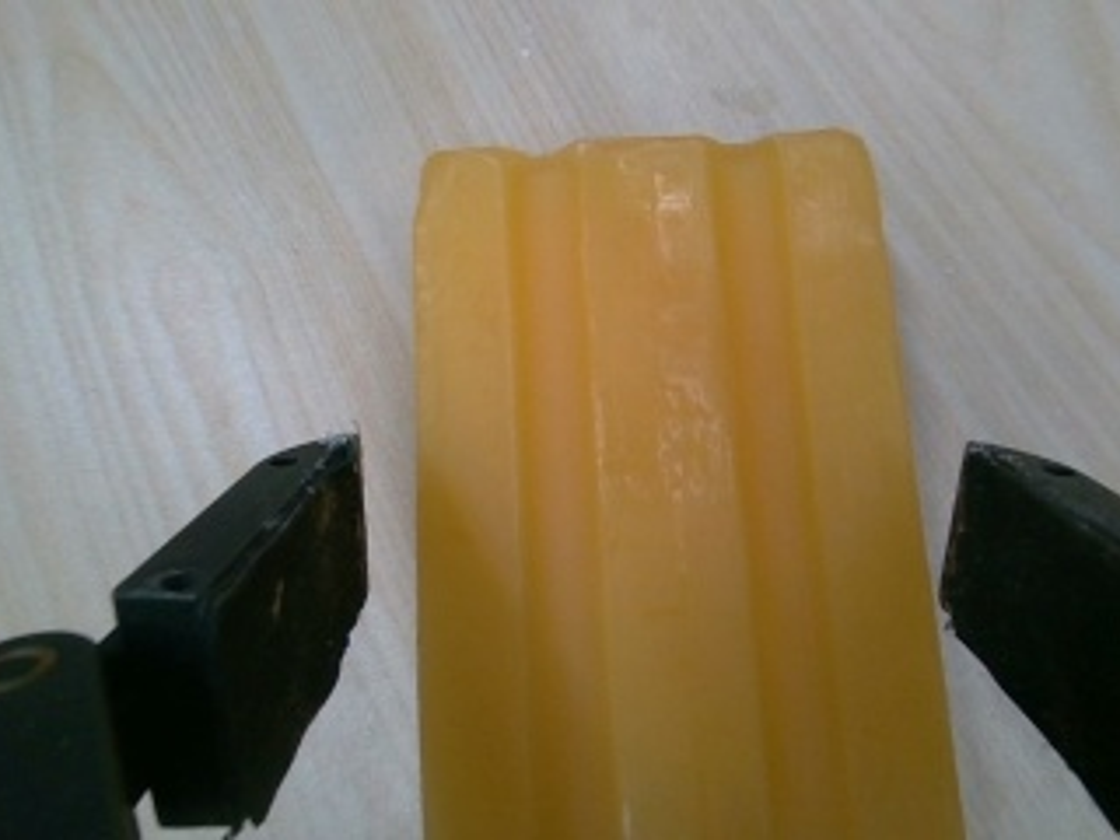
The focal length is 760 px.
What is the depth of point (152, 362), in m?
0.142
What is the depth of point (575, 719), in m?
0.103
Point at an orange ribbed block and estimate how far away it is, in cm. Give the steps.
Location: (680, 670)
Edges: (420, 502), (916, 484)
Size in the image = sqrt((916 - 420)^2 + (502 - 484)^2) = 496 px
True size ≈ 7.1 cm
Depth = focal length * true size / size in the image = 760 * 7.1 / 496 = 10.9 cm
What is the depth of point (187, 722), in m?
0.065
